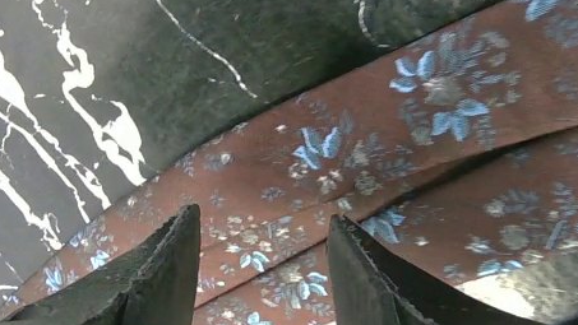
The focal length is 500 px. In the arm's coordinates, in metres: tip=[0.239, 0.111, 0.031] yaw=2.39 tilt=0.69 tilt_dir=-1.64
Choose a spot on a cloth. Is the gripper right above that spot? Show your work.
Cloth: pixel (499, 144)
Where the gripper would land: (273, 212)
Error right in the picture ~ 0.060 m
Error up in the picture ~ 0.031 m
Picture right, in the arm's axes = (cos(yaw), sin(yaw)) = (cos(2.39), sin(2.39)) = (-0.731, 0.683)
Picture up, in the arm's axes = (-sin(yaw), cos(yaw)) = (-0.683, -0.731)
Move = error right * picture right + error up * picture up = 0.060 * (-0.731, 0.683) + 0.031 * (-0.683, -0.731) = (-0.065, 0.018) m
Target = tip + move = (0.239, 0.111) + (-0.065, 0.018) = (0.174, 0.129) m
Distance to move = sqrt((-0.065)**2 + 0.018**2) = 0.067 m
Lined up (within 0.02 m)? 0.067 >= 0.02, so no
